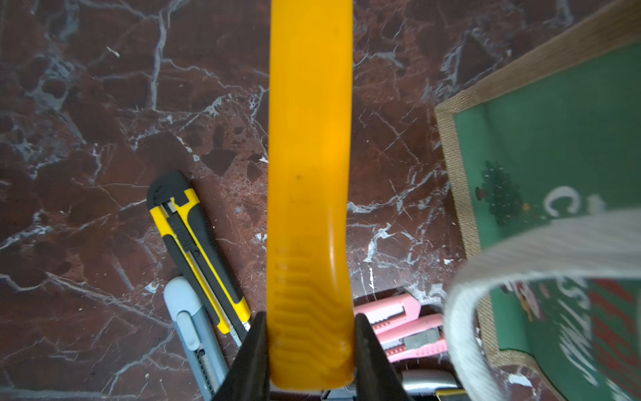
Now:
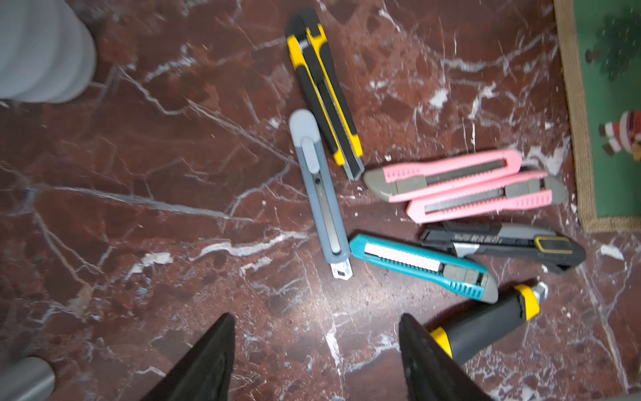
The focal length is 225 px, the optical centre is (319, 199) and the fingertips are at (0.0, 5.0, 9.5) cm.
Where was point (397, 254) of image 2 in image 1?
out of view
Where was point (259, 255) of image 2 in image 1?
out of view
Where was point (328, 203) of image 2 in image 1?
[214, 373]
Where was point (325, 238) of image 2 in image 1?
out of view
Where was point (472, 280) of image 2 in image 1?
out of view
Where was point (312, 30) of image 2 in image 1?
[178, 198]
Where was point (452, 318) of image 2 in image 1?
out of view
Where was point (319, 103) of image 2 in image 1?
[194, 273]
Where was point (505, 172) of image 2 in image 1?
[403, 321]
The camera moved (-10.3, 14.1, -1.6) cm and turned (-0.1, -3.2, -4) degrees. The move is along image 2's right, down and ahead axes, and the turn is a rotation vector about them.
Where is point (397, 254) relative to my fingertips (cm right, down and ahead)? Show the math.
In image 1: out of view, so can't triangulate
Estimated depth ≈ 22.9 cm
Right of the camera ≈ 8.0 cm
Down from the camera ≈ 5.2 cm
Offset = (right, down, depth) - fingertips = (8.0, 5.2, 22.9) - (0.0, 5.0, 9.5) = (8.0, 0.2, 13.4) cm
Between the fingers? no
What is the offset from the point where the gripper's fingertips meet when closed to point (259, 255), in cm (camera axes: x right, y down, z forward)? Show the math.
In image 1: out of view, so can't triangulate
Estimated depth ≈ 23.8 cm
Right of the camera ≈ -6.3 cm
Down from the camera ≈ 5.5 cm
Offset = (right, down, depth) - fingertips = (-6.3, 5.5, 23.8) - (0.0, 5.0, 9.5) = (-6.3, 0.5, 14.3) cm
Between the fingers? no
